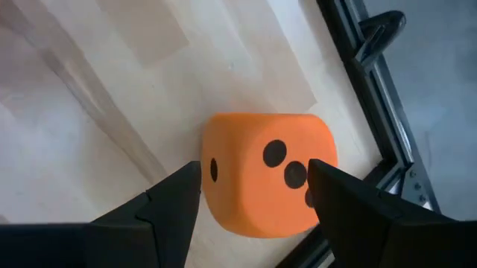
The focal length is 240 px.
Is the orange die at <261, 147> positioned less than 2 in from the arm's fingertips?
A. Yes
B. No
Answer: A
